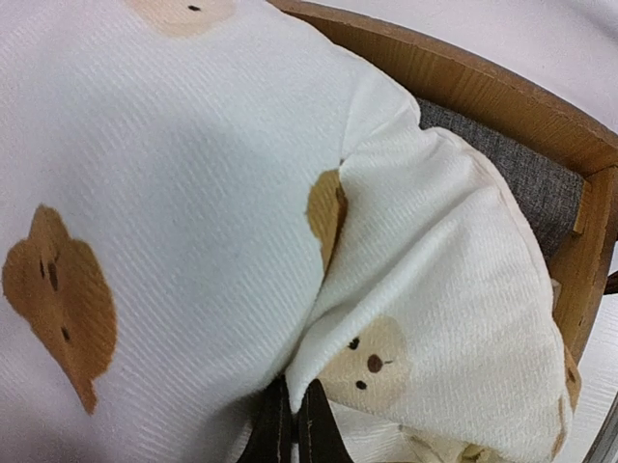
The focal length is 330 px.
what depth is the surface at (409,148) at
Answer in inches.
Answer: Around 4 in.
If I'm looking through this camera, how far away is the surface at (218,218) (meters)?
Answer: 0.07 m or so.
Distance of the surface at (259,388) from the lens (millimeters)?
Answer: Around 80 mm.
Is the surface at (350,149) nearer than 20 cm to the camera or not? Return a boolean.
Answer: true
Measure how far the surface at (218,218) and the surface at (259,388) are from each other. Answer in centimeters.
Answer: Close to 5 cm.
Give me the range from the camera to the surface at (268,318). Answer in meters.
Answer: About 0.08 m from the camera.
